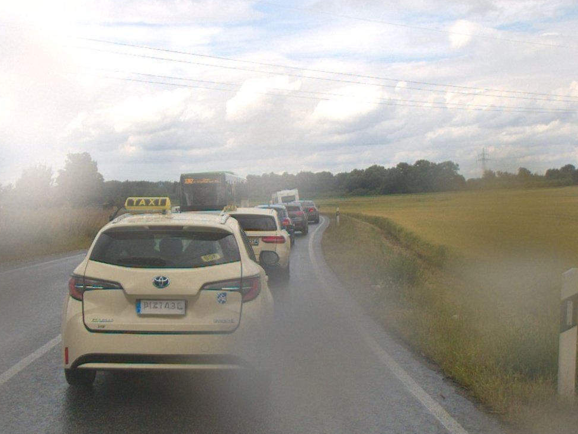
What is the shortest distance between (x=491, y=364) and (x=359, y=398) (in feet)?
5.96

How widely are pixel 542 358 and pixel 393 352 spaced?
214cm

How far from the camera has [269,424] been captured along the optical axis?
7112 millimetres

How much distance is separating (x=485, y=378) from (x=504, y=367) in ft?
1.68

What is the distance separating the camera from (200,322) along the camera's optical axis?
7081mm

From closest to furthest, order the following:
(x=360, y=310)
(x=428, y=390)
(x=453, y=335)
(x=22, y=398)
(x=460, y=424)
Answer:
(x=460, y=424) → (x=22, y=398) → (x=428, y=390) → (x=453, y=335) → (x=360, y=310)

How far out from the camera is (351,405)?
24.6 feet

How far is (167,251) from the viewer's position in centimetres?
788

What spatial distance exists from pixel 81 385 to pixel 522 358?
3.82 m

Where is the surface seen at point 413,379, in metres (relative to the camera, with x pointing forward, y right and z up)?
(8.72, 1.12, -1.39)

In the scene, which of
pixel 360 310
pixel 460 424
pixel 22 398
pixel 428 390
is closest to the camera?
pixel 460 424

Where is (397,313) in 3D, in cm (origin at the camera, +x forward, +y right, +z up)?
(1317, 146, -125)

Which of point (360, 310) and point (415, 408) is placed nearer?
point (415, 408)

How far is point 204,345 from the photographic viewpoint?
23.2 feet

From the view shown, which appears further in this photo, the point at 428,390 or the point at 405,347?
the point at 405,347

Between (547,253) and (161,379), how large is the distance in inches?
976

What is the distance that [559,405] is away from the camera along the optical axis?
286 inches

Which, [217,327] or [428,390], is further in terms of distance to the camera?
[428,390]

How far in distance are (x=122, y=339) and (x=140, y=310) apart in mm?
239

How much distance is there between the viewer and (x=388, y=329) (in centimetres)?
1215

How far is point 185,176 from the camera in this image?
5090cm

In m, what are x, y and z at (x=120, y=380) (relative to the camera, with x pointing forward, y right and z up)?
(7.74, -1.37, -1.27)

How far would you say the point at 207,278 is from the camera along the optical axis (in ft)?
23.4
